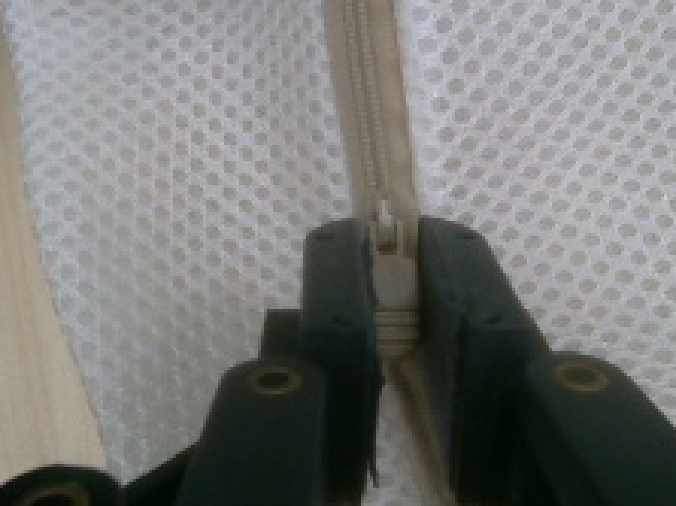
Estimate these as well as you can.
Q1. Is the separation between the surface at (292, 216) and the camera under 25 cm? True or false?
A1. true

Q2. How much distance separates the camera from the zipper tape located at (365, 49)? Give it in centimeters.
A2. 10.7

Q3. I'm wondering how far the zipper tape located at (365, 49) is from the surface at (231, 95). Give it in centimeters.
A3. 2.7

